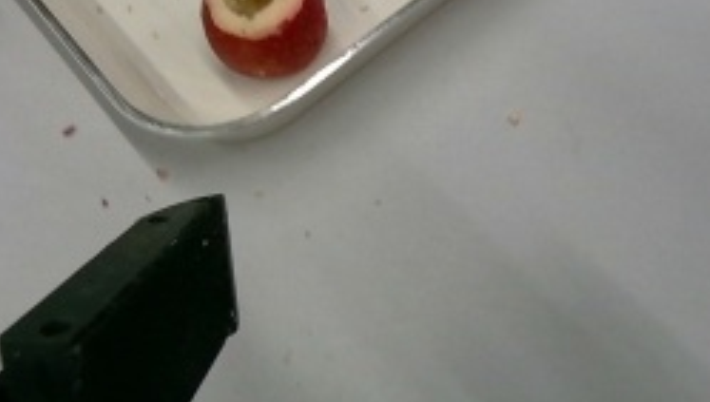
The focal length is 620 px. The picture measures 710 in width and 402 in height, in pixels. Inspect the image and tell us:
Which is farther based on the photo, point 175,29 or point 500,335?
point 175,29

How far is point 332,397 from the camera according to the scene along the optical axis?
13.7 centimetres

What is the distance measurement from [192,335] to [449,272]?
7.1 centimetres

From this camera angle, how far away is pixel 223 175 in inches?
6.32

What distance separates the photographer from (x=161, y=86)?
0.170 metres

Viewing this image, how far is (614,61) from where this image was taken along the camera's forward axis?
6.09 inches

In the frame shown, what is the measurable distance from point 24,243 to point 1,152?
0.092 ft

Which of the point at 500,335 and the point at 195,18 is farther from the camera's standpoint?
the point at 195,18

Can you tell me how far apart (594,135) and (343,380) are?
84 millimetres

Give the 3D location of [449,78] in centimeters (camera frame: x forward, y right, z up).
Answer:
(16.1, 2.5, 3.2)

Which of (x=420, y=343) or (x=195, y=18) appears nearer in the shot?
(x=420, y=343)

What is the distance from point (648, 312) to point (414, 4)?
0.090 meters

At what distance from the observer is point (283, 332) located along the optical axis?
14.4 centimetres

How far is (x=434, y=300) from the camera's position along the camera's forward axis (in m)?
0.140

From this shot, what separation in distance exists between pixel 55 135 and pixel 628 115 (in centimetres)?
14.8

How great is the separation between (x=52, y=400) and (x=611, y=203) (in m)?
0.120

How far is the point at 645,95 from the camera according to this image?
0.492ft

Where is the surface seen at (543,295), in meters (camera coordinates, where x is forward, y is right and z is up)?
(0.137, 0.043, -0.021)

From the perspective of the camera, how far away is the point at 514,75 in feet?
0.518

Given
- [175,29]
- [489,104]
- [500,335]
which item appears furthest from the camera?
[175,29]

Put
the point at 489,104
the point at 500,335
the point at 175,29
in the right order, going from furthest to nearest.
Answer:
the point at 175,29, the point at 489,104, the point at 500,335

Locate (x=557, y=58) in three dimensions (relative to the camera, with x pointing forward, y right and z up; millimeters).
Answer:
(158, 54, 38)

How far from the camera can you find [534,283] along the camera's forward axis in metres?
0.138
